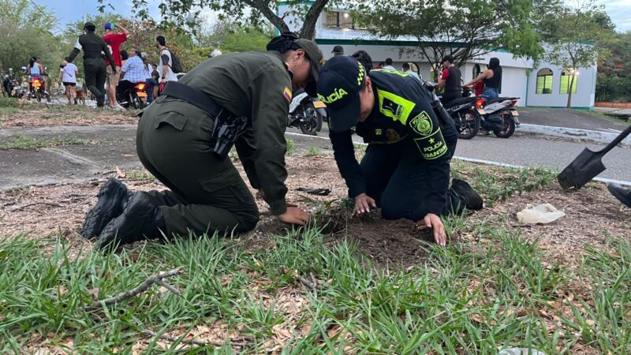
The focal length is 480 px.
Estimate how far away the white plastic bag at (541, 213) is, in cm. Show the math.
Opposite edges: (516, 216), (565, 212)
True size ~ 32.2 cm
Size in the image = sqrt((565 - 516)**2 + (216 - 212)**2) = 49 px
Distance from the camera = focal length * true size / size in the image = 480 * 32.2 / 49 = 315.4 cm
